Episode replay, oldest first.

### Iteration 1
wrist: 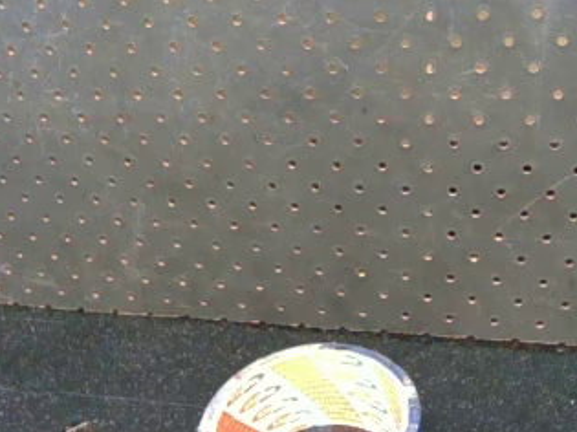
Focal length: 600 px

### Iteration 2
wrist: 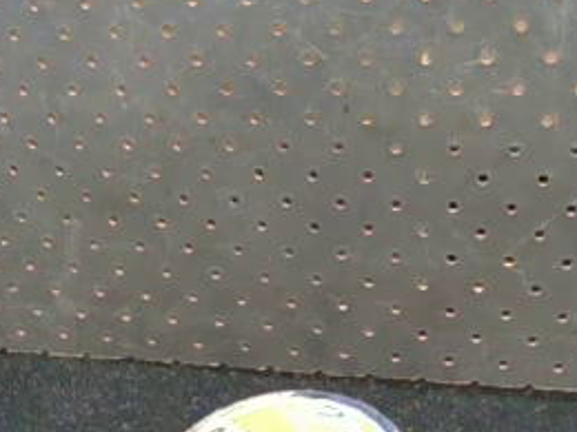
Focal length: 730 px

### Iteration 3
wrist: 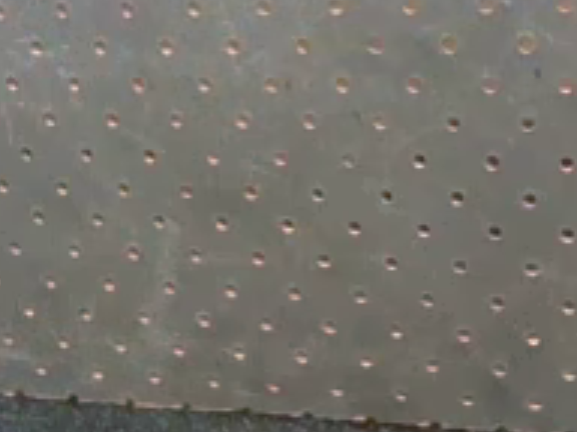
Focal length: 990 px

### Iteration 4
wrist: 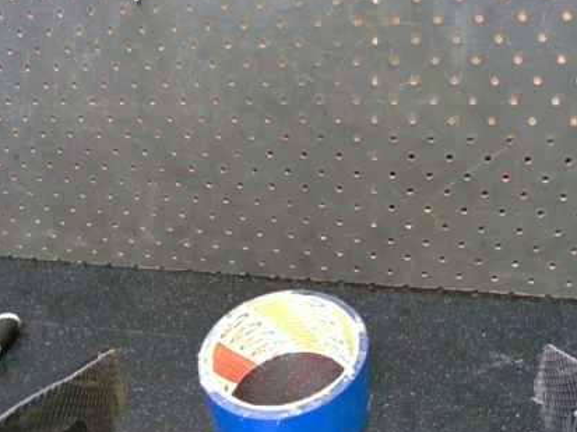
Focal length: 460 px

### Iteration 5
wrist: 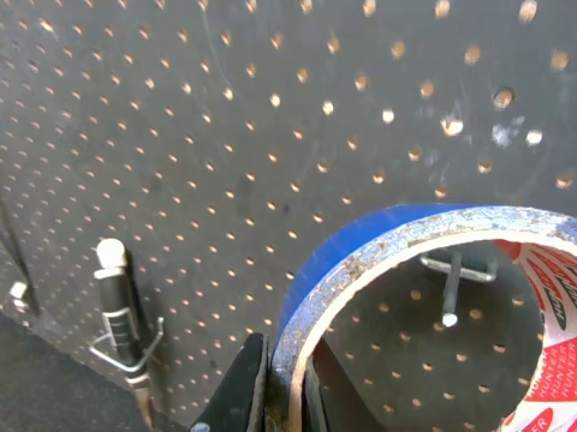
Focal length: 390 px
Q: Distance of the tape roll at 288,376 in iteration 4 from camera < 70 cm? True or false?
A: True.
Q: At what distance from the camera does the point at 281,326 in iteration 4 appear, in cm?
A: 29.2
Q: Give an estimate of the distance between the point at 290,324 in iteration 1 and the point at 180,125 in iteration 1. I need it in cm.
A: 13.8
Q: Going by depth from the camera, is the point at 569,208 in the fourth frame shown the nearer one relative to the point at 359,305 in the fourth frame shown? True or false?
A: True.
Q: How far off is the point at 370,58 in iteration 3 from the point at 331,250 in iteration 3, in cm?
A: 7.3
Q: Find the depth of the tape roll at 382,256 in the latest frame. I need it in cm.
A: 7.7
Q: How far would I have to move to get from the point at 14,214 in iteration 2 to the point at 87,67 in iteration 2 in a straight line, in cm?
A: 9.1
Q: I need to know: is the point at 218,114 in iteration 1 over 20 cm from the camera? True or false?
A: True.
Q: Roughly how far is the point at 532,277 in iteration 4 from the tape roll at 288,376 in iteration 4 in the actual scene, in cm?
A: 18.9
